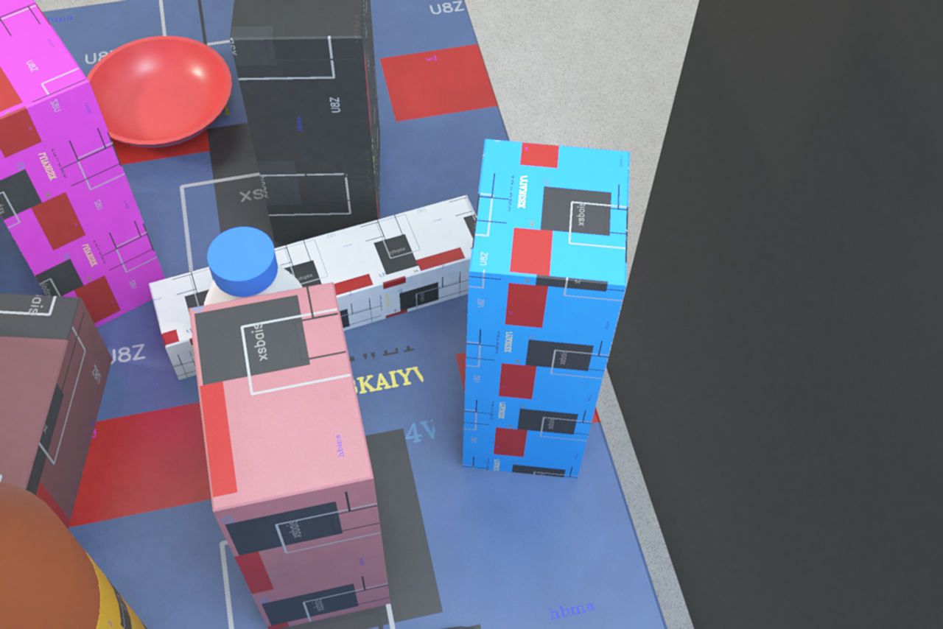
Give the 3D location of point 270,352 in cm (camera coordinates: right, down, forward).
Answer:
(-8.2, 1.6, 44.9)

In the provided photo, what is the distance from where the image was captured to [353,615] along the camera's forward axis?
55.1 centimetres

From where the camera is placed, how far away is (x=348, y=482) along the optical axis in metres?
0.420

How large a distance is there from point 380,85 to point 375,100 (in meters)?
0.087

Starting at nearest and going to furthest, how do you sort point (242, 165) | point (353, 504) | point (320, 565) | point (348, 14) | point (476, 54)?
point (353, 504), point (320, 565), point (348, 14), point (242, 165), point (476, 54)

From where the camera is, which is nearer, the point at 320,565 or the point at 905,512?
the point at 320,565

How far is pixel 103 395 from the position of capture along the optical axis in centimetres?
61.4

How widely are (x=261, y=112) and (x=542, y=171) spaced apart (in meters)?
0.185

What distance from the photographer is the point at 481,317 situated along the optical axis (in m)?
0.463

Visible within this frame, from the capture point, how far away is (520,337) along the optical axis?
474mm

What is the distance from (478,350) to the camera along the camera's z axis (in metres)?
0.487

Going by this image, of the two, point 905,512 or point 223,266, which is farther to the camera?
point 905,512

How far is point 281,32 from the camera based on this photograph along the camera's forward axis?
0.533 metres

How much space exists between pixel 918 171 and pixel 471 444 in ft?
1.038

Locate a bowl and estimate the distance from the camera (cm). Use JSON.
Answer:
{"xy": [160, 90], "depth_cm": 73.2}

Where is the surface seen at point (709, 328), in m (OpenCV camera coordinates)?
(0.228, 0.014, 1.047)

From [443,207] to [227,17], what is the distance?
25.3 centimetres

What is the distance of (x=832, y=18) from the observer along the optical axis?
2.350 ft
